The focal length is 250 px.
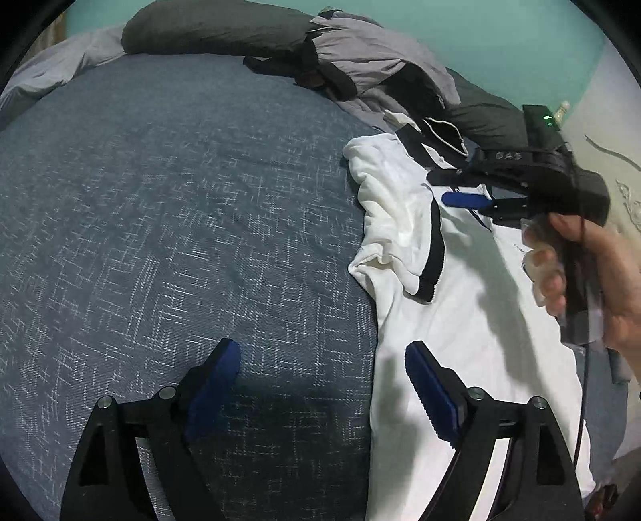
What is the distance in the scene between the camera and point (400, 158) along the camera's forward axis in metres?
0.298

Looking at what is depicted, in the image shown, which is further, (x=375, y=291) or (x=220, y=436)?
(x=375, y=291)

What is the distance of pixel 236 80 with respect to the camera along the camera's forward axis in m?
0.352

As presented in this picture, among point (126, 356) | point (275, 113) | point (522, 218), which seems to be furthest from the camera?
point (275, 113)

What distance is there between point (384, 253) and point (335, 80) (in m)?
0.399

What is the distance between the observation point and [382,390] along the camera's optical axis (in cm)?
13.1

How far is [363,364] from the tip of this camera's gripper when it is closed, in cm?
3.5

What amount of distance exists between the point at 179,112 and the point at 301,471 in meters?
0.379

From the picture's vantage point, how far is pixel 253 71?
41.6 centimetres

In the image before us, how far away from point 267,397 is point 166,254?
4.06 inches

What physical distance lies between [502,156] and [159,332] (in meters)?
0.259

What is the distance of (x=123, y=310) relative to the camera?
4.13 inches

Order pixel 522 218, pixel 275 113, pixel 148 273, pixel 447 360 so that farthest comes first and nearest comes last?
pixel 275 113, pixel 522 218, pixel 447 360, pixel 148 273

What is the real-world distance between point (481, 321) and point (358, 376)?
13.8 cm

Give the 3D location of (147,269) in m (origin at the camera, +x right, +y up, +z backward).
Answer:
(-0.104, 0.001, -0.122)

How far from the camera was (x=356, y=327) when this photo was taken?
15.2cm

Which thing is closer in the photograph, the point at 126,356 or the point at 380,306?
the point at 126,356

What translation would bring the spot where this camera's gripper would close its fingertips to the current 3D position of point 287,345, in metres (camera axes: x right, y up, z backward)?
(-0.018, -0.005, 0.000)

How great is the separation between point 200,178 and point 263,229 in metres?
0.077

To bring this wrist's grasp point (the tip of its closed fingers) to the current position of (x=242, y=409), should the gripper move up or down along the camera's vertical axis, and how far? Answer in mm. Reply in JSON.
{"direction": "down", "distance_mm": 34}

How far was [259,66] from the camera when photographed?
1.368 ft

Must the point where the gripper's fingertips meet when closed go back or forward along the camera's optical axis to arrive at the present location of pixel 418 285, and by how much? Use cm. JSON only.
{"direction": "forward", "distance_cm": 4.0}

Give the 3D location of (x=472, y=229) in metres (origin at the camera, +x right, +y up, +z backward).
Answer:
(0.197, 0.055, -0.275)

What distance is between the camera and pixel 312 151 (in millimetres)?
252

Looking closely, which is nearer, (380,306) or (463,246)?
(380,306)

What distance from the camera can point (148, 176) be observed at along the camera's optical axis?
159mm

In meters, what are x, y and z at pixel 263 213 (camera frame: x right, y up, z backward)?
(-0.042, 0.043, -0.176)
